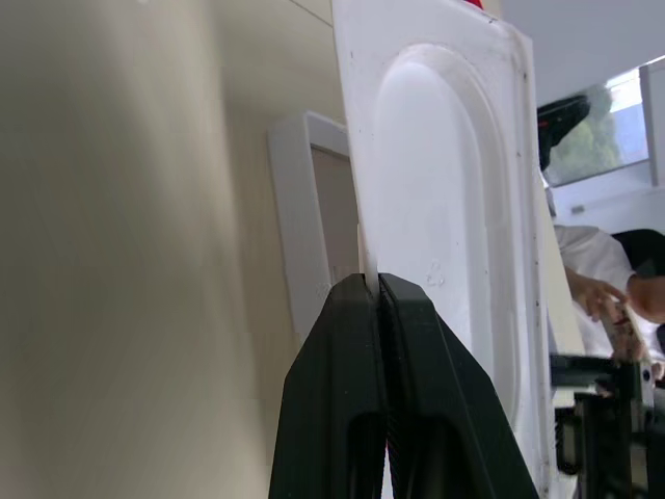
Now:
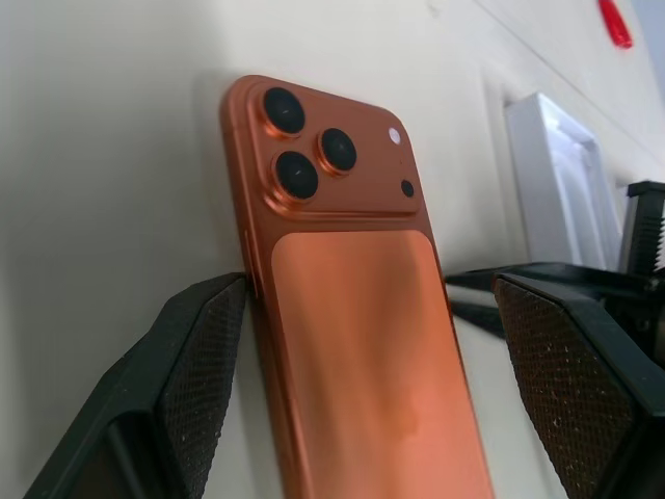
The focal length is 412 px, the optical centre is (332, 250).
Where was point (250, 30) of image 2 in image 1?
out of view
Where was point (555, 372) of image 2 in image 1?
on the gripper
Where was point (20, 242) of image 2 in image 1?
out of view
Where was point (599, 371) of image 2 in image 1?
on the gripper
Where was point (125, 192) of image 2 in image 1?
out of view
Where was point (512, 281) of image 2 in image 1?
on the gripper
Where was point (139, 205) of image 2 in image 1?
out of view
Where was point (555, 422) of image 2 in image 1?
on the gripper
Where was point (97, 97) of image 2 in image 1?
out of view
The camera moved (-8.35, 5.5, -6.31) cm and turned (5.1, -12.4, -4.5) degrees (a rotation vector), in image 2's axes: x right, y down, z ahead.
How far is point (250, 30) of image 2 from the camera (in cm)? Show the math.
In image 1: out of view, so can't triangulate
Depth ≈ 12.1 cm
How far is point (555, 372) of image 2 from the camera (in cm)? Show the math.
In image 1: it moves with the camera, so can't triangulate
Depth ≈ 7.5 cm
